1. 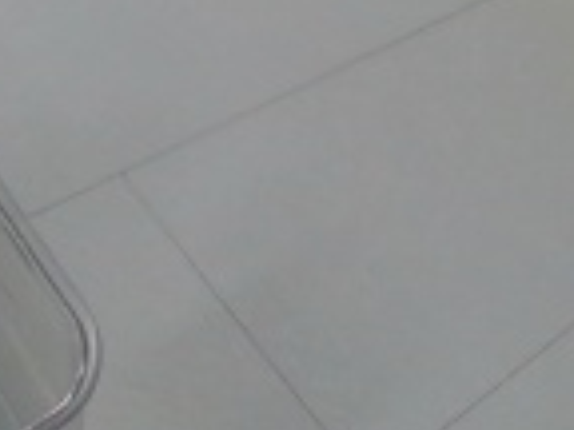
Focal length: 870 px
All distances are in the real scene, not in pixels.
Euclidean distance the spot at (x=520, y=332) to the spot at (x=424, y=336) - 2.3cm.
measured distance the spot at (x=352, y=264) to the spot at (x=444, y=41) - 8.8cm.
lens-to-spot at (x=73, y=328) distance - 17.4cm.
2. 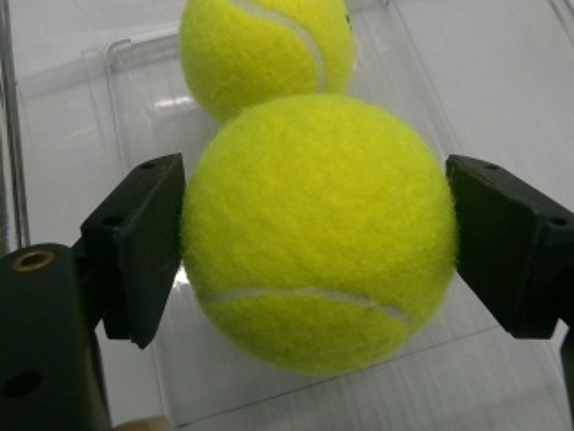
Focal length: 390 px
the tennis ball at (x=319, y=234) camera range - 7.2cm.
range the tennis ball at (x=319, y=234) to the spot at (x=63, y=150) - 16.2cm.
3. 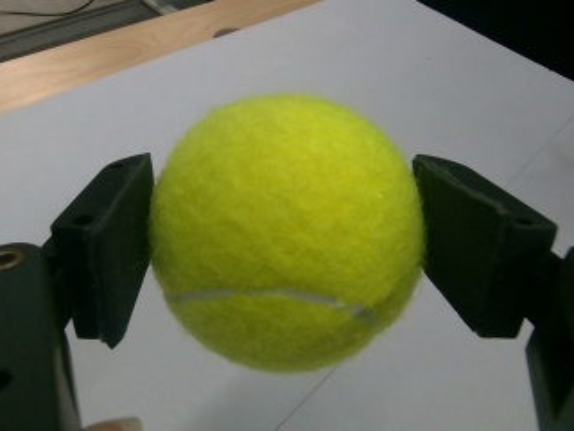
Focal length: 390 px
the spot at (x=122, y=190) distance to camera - 8.3cm.
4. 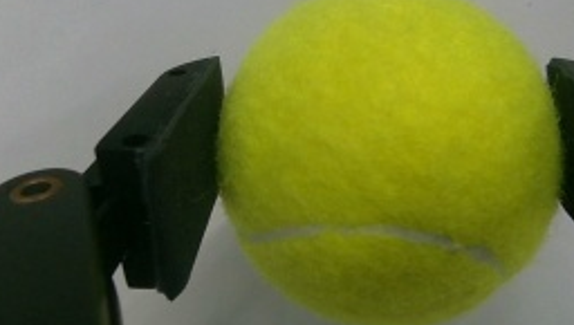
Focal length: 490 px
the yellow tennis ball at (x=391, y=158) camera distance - 6.9cm.
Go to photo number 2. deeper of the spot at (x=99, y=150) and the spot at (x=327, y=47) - The spot at (x=99, y=150).
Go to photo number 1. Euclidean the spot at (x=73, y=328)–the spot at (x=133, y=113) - 6.8cm.
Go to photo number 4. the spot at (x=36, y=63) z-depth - 16.8cm.
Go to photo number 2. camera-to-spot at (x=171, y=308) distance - 16.3cm.
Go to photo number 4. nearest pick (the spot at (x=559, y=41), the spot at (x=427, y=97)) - The spot at (x=427, y=97).
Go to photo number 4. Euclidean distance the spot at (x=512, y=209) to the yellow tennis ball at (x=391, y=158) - 2.3cm.
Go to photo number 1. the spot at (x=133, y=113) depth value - 22.1cm.
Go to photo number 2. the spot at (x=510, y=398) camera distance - 14.7cm.
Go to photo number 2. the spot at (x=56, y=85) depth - 19.4cm.
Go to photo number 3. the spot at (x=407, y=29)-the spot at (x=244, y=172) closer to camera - The spot at (x=244, y=172).
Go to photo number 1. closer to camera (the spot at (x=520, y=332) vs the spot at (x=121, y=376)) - The spot at (x=121, y=376).
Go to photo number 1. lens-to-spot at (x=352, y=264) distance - 20.8cm.
